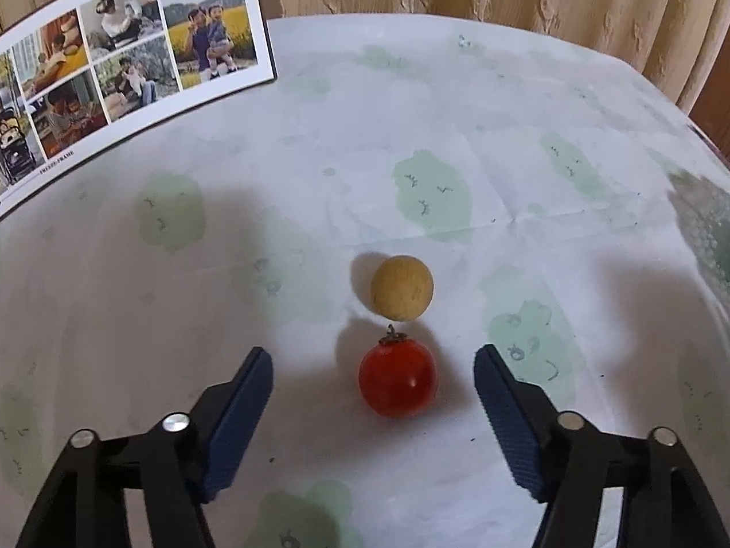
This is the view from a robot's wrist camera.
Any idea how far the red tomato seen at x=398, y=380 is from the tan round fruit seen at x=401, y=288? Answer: 37 millimetres
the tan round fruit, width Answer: 26 millimetres
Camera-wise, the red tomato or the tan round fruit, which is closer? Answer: the red tomato
